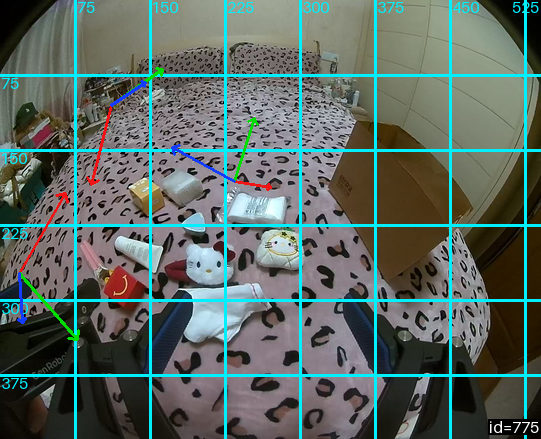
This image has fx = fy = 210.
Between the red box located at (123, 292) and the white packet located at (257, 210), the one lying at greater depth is the white packet.
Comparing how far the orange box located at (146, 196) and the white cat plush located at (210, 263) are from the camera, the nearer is the white cat plush.
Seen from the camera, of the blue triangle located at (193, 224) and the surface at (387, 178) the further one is the blue triangle located at (193, 224).
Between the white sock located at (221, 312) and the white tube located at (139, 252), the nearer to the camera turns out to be the white sock.
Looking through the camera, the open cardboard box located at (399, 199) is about 250 millimeters away.
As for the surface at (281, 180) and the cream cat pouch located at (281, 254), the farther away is the surface at (281, 180).
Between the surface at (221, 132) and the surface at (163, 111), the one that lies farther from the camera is the surface at (163, 111).
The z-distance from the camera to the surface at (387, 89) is 1105 millimeters.
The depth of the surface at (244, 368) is 229 millimeters.
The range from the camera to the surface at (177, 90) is 1124 millimeters.
